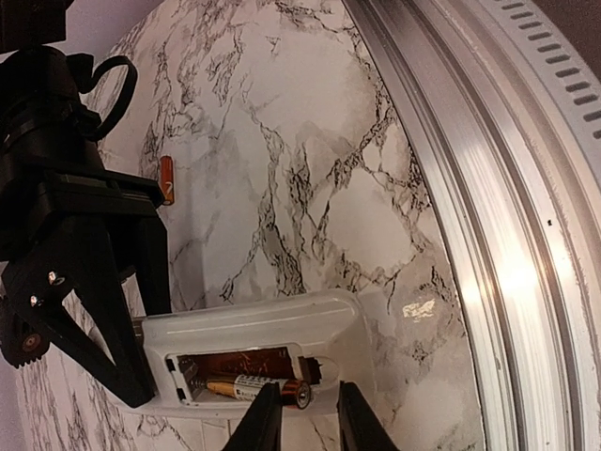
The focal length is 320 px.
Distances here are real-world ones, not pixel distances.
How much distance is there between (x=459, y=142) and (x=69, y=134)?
19.6 centimetres

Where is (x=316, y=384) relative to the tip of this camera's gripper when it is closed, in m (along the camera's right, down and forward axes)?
(0.003, 0.001, 0.010)

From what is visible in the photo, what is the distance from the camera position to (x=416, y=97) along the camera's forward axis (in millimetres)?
164

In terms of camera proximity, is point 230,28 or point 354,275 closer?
point 354,275

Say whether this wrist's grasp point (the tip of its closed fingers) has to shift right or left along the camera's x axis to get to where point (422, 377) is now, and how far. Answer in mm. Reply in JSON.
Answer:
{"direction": "right", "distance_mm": 53}

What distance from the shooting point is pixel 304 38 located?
21.4cm

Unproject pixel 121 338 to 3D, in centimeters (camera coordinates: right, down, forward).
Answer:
(-7.1, 4.1, 10.3)

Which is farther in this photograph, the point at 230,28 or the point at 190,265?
the point at 230,28

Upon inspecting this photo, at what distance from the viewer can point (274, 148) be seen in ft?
0.655

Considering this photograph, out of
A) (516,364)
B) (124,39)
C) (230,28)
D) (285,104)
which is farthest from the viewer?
(124,39)

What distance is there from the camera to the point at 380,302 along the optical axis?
0.490ft

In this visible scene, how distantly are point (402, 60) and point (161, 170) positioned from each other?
0.654 feet

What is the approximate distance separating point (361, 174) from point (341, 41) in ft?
0.355

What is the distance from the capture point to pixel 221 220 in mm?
206

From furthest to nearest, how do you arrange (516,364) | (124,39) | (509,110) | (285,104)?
1. (124,39)
2. (285,104)
3. (509,110)
4. (516,364)

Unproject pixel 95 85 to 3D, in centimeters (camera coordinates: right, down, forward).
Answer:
(-13.5, -9.4, 15.6)

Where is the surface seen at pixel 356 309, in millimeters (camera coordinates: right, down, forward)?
(17, 26, 103)

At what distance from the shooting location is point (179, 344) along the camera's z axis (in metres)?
0.110

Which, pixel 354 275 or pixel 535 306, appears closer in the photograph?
pixel 535 306

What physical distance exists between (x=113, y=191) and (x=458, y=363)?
175 millimetres

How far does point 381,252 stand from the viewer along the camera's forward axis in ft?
0.508

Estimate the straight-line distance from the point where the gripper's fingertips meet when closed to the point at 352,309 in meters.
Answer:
0.032

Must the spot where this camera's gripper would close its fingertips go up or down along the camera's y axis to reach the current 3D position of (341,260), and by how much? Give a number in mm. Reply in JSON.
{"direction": "up", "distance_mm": 38}

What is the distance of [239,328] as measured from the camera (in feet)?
0.349

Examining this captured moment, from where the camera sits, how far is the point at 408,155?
15.9 cm

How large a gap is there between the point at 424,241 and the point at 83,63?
223 millimetres

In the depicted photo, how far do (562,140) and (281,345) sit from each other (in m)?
0.164
